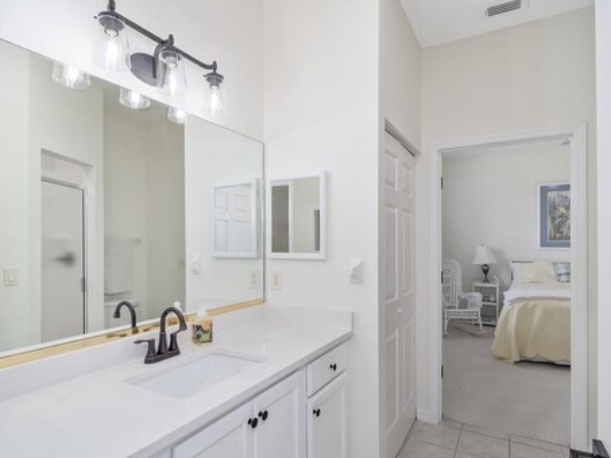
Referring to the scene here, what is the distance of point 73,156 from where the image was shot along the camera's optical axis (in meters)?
1.35

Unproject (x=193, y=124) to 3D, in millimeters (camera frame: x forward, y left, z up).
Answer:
(1807, 560, 519)

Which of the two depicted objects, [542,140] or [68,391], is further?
[542,140]

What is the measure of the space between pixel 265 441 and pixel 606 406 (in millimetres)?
1003

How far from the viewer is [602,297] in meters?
0.75

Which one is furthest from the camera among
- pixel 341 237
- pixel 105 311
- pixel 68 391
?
pixel 341 237

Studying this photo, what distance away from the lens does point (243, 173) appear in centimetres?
212

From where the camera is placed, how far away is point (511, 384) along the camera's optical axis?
10.6 ft

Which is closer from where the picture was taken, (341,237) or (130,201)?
(130,201)

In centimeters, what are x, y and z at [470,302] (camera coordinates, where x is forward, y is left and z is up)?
(532, -250, -113)

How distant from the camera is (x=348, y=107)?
1.94m

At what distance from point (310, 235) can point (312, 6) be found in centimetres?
132

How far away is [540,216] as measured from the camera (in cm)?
549

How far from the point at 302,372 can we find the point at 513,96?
235 centimetres

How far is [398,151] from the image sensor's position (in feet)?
7.57

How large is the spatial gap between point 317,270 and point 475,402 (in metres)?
2.02

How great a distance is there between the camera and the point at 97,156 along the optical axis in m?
1.44

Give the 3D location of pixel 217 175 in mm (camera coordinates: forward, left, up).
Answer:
(1975, 483, 289)

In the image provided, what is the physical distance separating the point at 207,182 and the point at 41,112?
2.60 feet

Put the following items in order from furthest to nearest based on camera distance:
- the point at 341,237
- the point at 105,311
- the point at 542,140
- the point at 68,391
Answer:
the point at 542,140
the point at 341,237
the point at 105,311
the point at 68,391

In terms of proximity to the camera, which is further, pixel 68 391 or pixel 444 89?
pixel 444 89

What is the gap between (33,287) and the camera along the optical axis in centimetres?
119

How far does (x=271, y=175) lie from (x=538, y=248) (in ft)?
16.7
